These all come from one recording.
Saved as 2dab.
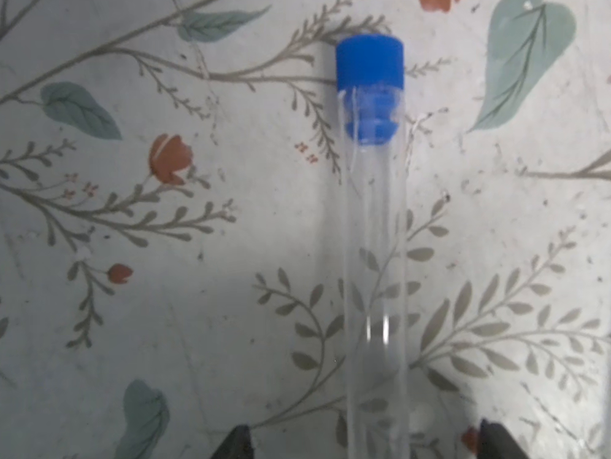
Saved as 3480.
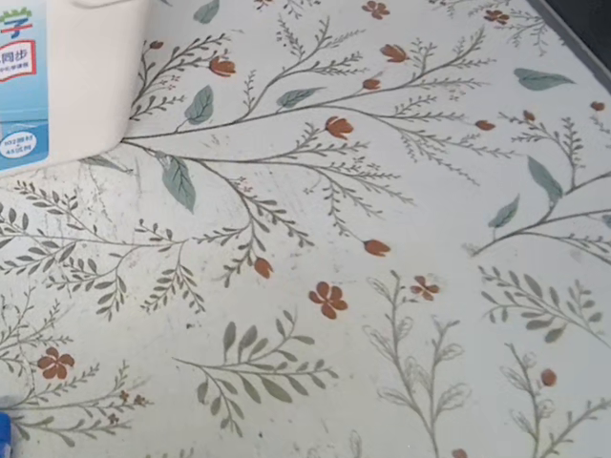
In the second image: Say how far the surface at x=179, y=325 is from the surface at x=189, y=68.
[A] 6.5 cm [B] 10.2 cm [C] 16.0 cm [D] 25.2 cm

[C] 16.0 cm

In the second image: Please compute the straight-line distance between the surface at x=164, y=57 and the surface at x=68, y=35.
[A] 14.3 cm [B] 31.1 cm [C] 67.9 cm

[A] 14.3 cm

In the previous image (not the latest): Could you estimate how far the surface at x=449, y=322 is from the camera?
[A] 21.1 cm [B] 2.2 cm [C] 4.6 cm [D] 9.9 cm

[D] 9.9 cm

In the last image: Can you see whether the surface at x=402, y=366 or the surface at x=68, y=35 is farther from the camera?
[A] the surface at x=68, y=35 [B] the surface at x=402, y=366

[B] the surface at x=402, y=366

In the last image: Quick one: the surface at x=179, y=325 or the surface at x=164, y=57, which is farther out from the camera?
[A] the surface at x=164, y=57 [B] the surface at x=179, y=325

[A] the surface at x=164, y=57

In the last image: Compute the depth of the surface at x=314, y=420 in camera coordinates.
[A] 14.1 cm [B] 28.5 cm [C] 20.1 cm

[B] 28.5 cm

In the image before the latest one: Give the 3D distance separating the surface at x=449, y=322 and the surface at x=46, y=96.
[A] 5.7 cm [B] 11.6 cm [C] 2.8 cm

[B] 11.6 cm

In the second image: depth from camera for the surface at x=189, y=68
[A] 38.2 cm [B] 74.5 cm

[A] 38.2 cm

